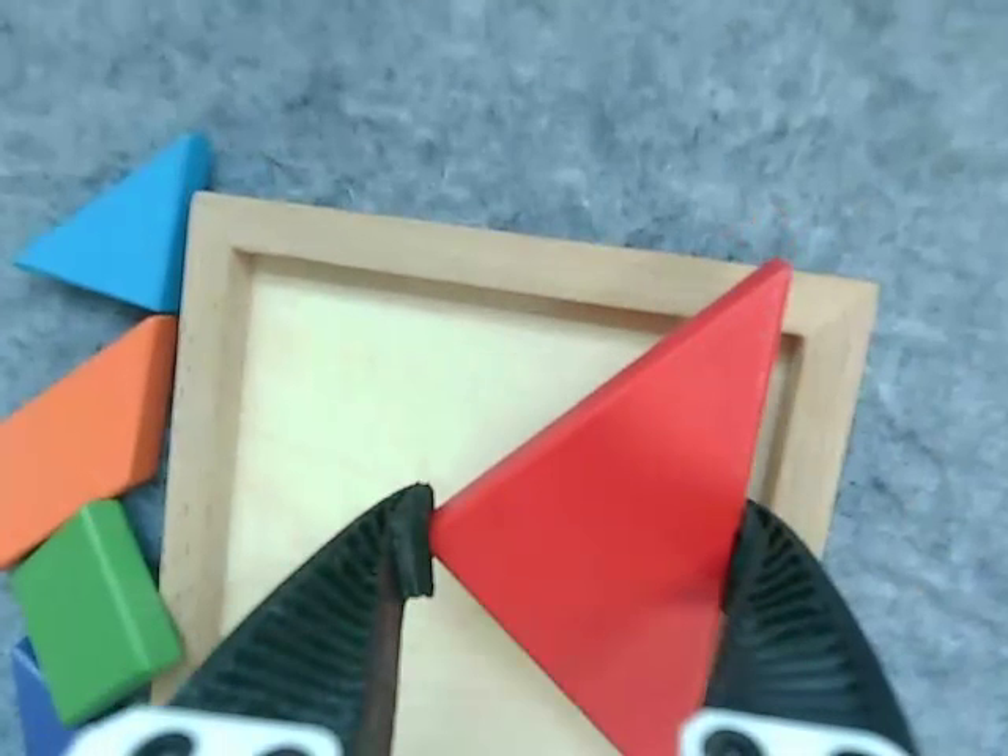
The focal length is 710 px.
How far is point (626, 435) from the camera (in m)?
0.101
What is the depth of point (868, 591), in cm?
12.4
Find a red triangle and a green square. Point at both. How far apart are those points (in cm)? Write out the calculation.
Red triangle: at (589, 542), depth ≈ 10.7 cm
Green square: at (103, 637), depth ≈ 13.6 cm
Difference in the image plane ≈ 9.3 cm
Depth difference = 13.6 - 10.7 = 2.9 cm
Straight-line distance = √(difference in the image plane² + depth difference²) = √(9.3² + 2.9²) = 9.7 cm
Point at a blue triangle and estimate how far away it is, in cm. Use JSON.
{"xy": [120, 248], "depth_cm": 13.5}
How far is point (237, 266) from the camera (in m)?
0.133
